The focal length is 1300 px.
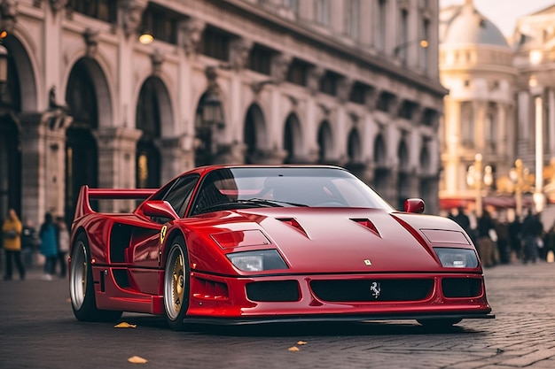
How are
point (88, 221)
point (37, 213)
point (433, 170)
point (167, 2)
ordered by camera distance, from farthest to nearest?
point (433, 170) → point (167, 2) → point (37, 213) → point (88, 221)

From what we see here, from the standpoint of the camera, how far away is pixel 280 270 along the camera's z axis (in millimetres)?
8359

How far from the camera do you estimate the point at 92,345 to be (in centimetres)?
827

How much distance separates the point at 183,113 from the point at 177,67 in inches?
52.8

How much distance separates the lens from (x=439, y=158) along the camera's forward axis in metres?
68.0

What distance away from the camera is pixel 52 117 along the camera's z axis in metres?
29.6

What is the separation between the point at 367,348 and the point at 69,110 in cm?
2529

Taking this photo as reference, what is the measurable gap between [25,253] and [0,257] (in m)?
0.68

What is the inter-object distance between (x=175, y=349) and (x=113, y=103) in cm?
2614

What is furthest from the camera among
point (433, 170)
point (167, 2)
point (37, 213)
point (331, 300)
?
point (433, 170)

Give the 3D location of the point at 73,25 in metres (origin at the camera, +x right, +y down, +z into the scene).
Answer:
(-4.92, -3.84, 31.22)

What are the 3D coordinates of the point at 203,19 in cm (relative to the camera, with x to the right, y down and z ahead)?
(-216, -485, 3791)

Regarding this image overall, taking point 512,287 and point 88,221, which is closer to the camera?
point 88,221

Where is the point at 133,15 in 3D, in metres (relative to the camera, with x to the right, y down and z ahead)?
(-3.77, -4.44, 33.97)

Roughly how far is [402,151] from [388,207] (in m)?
52.6

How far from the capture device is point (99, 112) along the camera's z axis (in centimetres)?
3366

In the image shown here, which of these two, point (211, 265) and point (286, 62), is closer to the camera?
point (211, 265)

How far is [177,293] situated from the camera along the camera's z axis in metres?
9.14

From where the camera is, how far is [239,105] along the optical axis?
41.4 meters

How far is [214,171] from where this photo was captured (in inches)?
388

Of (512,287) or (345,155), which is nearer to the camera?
(512,287)

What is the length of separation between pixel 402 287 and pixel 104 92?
25.4 m

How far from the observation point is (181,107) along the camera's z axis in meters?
37.3
